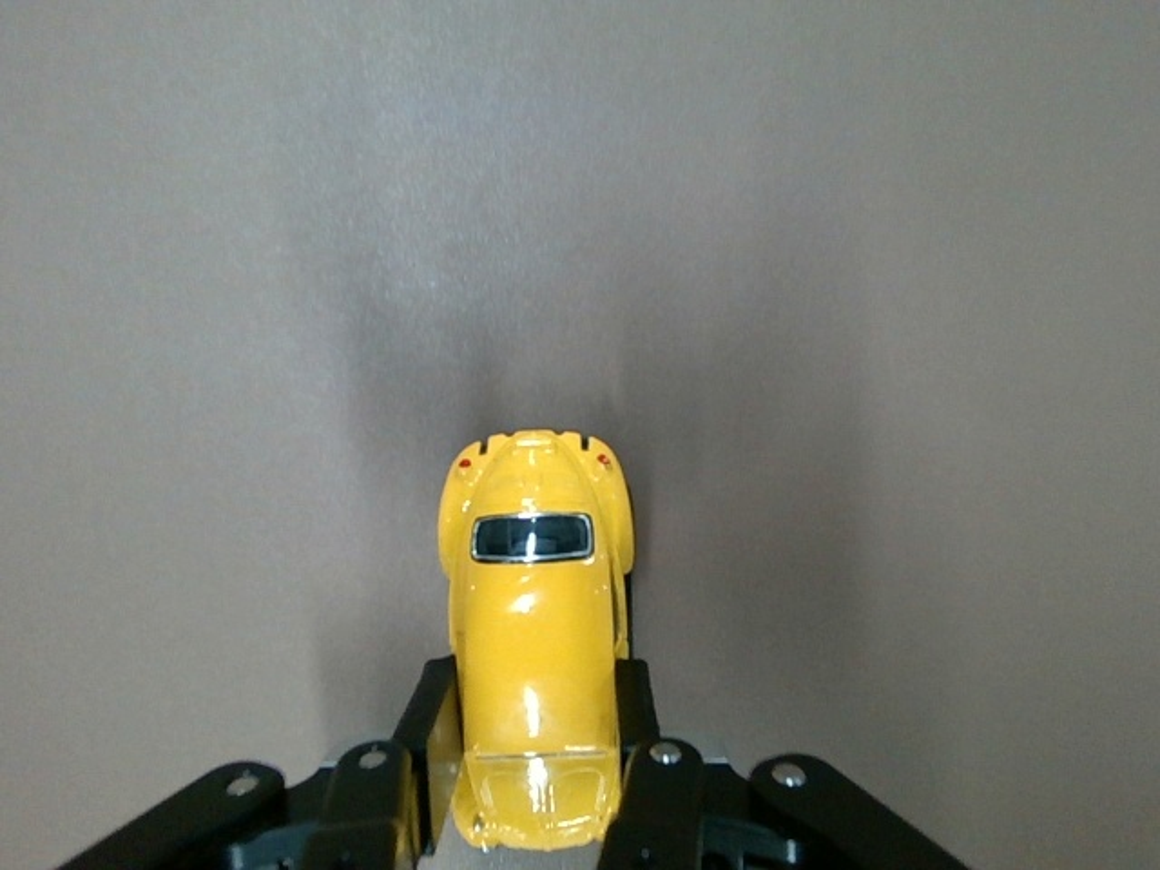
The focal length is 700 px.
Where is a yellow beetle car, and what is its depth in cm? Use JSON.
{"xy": [537, 542], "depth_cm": 15.5}
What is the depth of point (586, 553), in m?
0.156
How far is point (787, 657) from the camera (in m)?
0.190
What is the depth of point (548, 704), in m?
0.148
